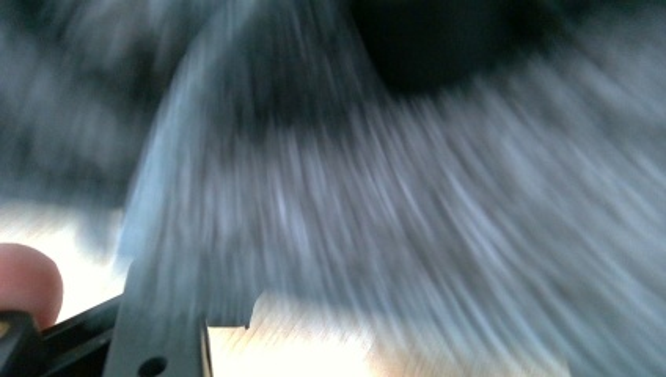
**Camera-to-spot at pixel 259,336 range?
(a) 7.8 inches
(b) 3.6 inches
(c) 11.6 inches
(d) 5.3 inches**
(a) 7.8 inches

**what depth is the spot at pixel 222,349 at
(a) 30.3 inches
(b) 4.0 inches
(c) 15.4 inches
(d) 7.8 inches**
(d) 7.8 inches

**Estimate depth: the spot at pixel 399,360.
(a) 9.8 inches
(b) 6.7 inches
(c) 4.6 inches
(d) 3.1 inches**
(b) 6.7 inches

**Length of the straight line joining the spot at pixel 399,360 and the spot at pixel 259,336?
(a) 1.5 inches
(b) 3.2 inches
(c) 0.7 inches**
(b) 3.2 inches

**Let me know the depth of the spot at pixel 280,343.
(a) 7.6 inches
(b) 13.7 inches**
(a) 7.6 inches

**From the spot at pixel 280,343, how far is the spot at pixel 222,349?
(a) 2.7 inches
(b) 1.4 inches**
(b) 1.4 inches

